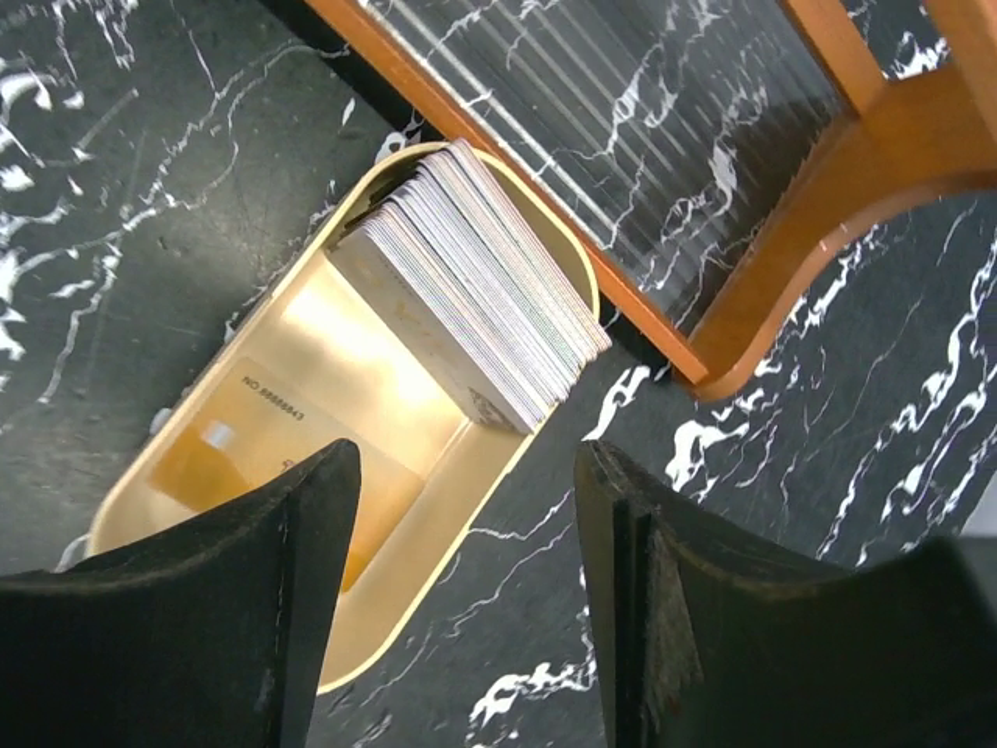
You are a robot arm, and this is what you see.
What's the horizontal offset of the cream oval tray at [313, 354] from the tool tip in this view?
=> left by 5.9 centimetres
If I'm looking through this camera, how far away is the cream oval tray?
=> 22.6 centimetres
